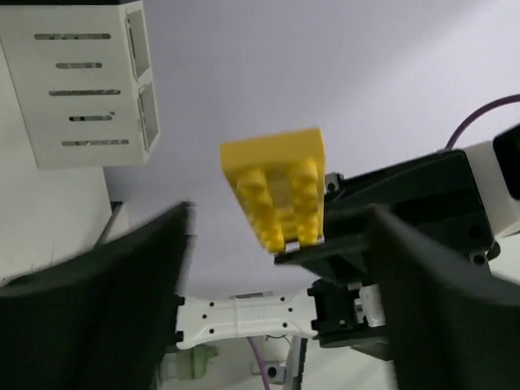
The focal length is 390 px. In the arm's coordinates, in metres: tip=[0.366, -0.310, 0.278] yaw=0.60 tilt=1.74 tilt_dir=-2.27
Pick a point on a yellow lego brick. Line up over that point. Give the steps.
Yellow lego brick: at (279, 184)
Where the gripper would land: (277, 208)
Error right in the image ≈ 0.015 m
Error up in the image ≈ -0.025 m, after correcting for the viewing angle (in raw pixels, the point is above the landing spot)
Image right, in the arm's axes = (cos(yaw), sin(yaw)) = (cos(0.60), sin(0.60)) = (0.825, 0.565)
Image up, in the arm's axes = (-sin(yaw), cos(yaw)) = (-0.565, 0.825)
Move = error right × image right + error up × image up = 0.015 × (0.825, 0.565) + (-0.025) × (-0.565, 0.825) = (0.026, -0.012) m
New position = tip + move = (0.366, -0.310) + (0.026, -0.012) = (0.392, -0.322) m
Length of the move = √(0.026² + (-0.012)²) = 0.029 m
Lined up before the move (within 0.02 m)? 0.029 ≥ 0.02, so no
